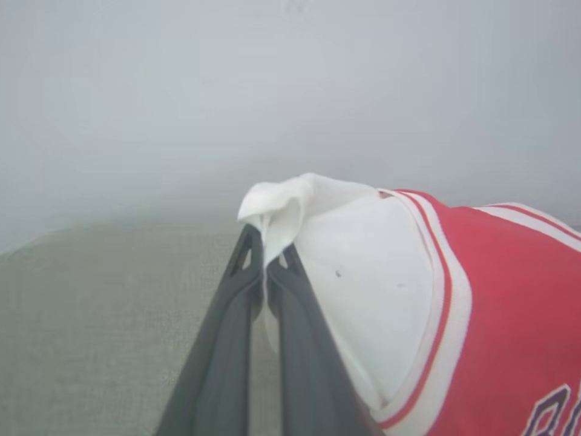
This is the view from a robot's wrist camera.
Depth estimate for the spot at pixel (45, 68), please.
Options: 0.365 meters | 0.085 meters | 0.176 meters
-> 0.365 meters
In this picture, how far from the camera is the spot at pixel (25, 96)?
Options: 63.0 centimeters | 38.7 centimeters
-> 38.7 centimeters
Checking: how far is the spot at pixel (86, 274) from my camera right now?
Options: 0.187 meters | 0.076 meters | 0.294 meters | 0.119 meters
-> 0.294 meters
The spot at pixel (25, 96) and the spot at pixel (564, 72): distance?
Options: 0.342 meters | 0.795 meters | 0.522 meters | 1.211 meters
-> 0.795 meters
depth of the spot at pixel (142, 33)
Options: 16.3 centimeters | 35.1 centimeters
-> 35.1 centimeters
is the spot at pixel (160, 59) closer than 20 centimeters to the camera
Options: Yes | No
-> No
